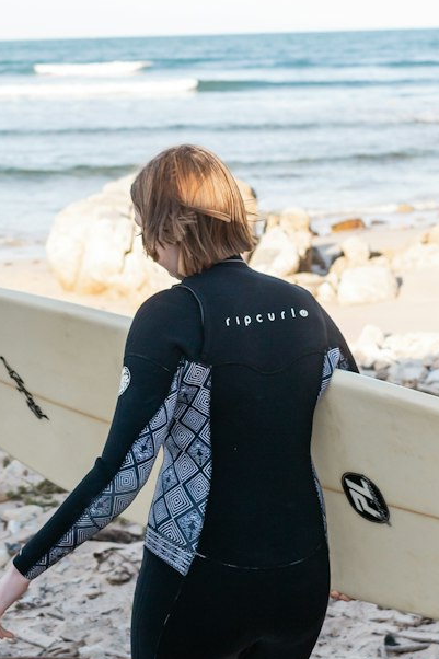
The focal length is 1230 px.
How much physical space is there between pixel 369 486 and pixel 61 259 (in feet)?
26.4

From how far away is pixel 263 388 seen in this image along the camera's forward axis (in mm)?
2340

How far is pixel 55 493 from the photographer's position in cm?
549

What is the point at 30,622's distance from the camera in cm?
432

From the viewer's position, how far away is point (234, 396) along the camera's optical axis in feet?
7.61

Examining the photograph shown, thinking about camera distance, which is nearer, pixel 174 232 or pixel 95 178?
pixel 174 232

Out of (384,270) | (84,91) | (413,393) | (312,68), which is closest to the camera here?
(413,393)

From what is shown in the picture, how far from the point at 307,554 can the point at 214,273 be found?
573 mm

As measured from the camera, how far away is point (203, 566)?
232 cm

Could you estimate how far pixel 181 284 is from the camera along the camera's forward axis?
91.3 inches

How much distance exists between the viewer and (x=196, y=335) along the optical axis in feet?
7.48

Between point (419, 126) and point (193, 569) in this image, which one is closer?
point (193, 569)

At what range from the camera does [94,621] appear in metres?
4.32

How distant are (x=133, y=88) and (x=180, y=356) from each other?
134 ft

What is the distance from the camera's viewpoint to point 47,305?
3.55m

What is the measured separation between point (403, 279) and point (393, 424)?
8.53m

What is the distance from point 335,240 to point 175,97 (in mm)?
23906

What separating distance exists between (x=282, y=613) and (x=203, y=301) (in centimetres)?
62

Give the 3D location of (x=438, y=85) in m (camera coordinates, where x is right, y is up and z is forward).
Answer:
(7.00, 7.85, 40.43)

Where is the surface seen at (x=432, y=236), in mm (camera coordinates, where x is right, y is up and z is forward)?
(2263, 990, 13422)

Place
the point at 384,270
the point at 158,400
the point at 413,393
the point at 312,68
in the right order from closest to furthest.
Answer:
1. the point at 158,400
2. the point at 413,393
3. the point at 384,270
4. the point at 312,68

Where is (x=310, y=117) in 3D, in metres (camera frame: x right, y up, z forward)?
(2.15, 5.07, 29.76)

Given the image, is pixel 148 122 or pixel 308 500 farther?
pixel 148 122
